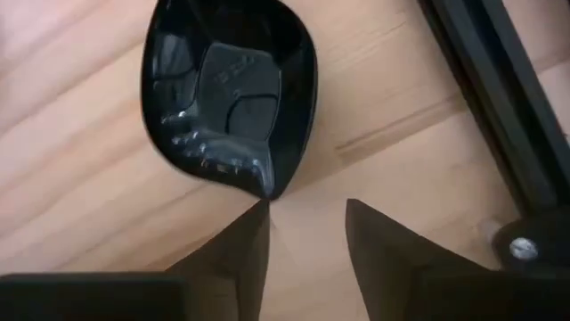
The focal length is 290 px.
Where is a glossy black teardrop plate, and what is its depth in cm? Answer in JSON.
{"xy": [230, 58], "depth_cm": 14.4}
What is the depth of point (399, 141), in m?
0.146
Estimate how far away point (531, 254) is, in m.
0.123
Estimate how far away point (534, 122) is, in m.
0.119
